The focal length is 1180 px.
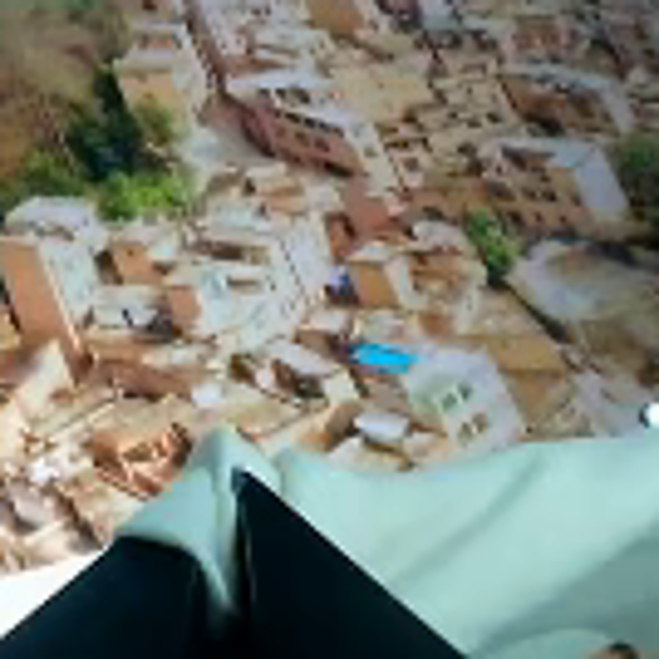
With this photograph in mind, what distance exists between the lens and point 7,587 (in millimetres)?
580

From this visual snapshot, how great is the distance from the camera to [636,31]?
39.09 inches

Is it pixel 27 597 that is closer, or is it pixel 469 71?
pixel 27 597

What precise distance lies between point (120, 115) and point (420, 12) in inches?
10.83

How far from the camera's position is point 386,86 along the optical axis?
2.820 ft

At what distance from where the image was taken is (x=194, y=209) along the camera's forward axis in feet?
2.435

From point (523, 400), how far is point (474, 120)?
0.228 m

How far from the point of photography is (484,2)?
0.945 meters

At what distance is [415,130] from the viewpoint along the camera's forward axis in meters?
0.847

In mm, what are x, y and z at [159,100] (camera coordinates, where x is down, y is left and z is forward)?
(-152, 112, 778)

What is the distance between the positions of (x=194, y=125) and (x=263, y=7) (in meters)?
0.133

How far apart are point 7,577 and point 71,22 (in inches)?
15.35

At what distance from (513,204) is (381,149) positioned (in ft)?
0.332

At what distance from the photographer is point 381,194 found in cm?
80.5

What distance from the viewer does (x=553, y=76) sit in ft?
3.048

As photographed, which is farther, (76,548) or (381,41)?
(381,41)

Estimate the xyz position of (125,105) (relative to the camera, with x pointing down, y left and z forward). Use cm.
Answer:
(-14.6, 13.3, 76.5)

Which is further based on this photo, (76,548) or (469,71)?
(469,71)

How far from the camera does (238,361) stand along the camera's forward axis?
0.697 meters

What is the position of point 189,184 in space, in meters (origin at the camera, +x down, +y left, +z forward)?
(-0.093, 0.089, 0.751)

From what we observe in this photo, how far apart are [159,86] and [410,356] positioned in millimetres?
246
